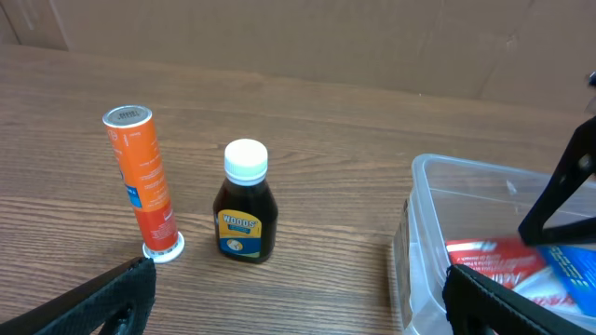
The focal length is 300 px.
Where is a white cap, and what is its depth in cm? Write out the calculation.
Location: (245, 150)
Endpoints: (246, 139), (246, 185)
Size in pixels = 185 - 139 = 46 px
True size ≈ 3.3 cm
Distance = focal length × true size / size in pixels = 300 × 3.3 / 46 = 21.5 cm
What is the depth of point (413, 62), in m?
0.563
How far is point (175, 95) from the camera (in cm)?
48.4
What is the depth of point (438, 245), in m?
0.166
